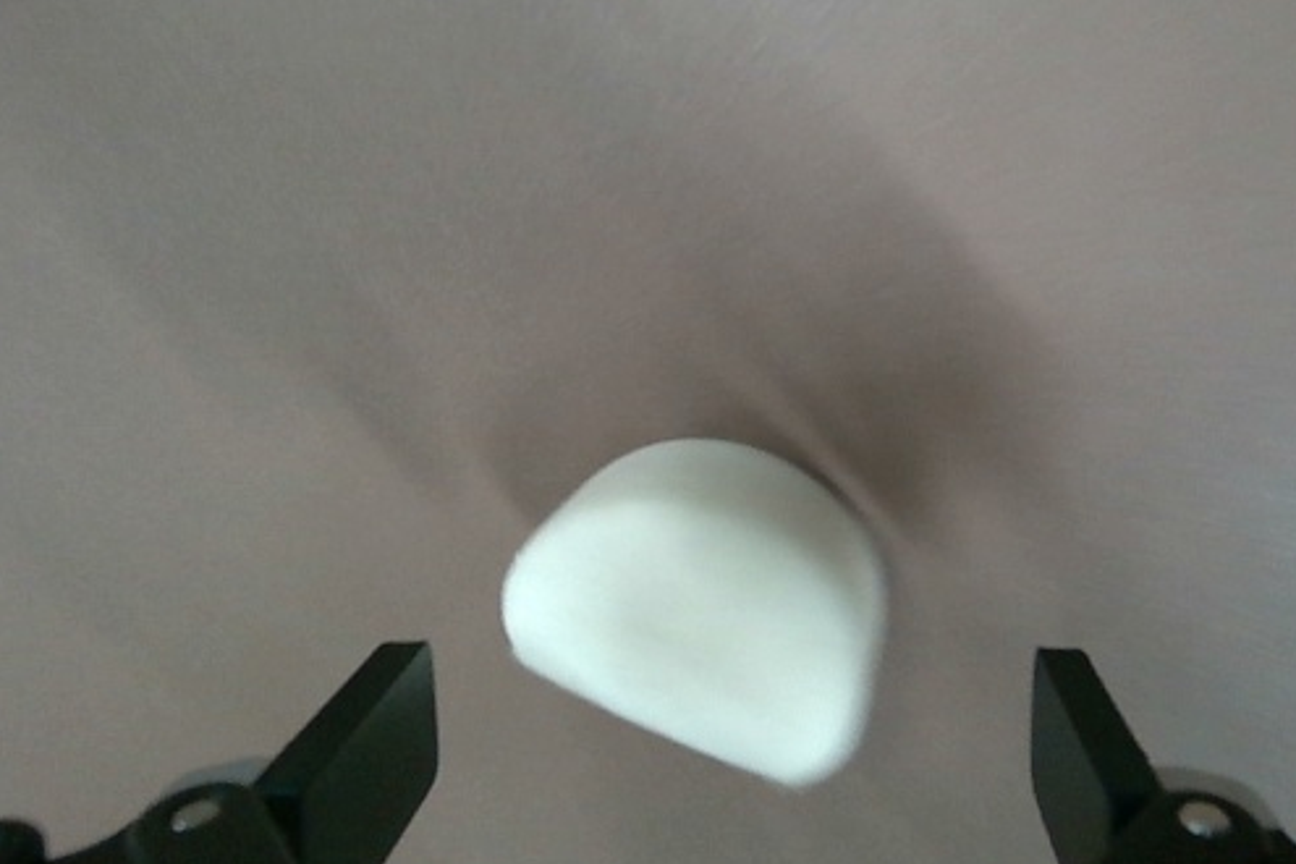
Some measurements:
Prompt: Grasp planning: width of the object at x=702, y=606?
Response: around 5.8 cm

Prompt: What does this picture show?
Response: A smooth, whitish object sits on a plain greyish-brown surface, with two dark gripper fingers reaching in from the bottom corners and soft shadows behind it.

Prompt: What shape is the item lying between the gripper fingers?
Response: It is roughly a half-circle or D shape, with rounded corners and one fairly straight side.

